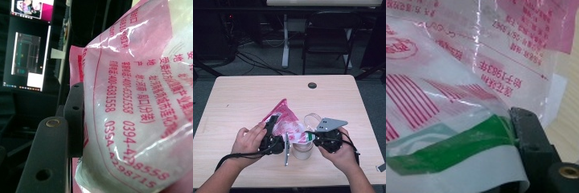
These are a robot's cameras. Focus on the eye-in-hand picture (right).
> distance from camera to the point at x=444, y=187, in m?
0.066 m
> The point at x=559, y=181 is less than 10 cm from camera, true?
Yep
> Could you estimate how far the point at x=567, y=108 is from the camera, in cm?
30.6 cm
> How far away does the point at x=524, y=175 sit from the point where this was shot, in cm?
7.7 cm
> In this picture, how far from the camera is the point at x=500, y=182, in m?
0.070 m
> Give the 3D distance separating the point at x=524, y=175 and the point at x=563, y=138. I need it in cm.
21.7 cm
